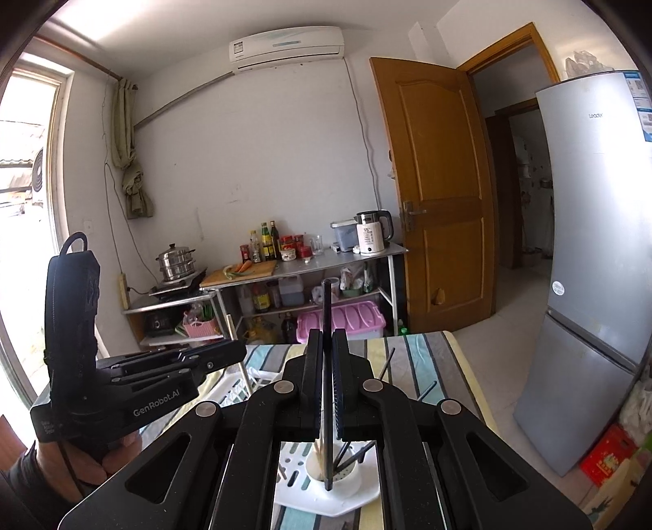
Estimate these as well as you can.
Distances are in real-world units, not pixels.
Pixel x=460, y=224 and pixel x=488, y=336 sit about 0.84 meters from each other.
From the viewpoint of this photo, pixel x=346, y=91 is 1.49 meters away.
The estimated distance from pixel x=150, y=346 to pixel x=291, y=317 is 1.08 meters.
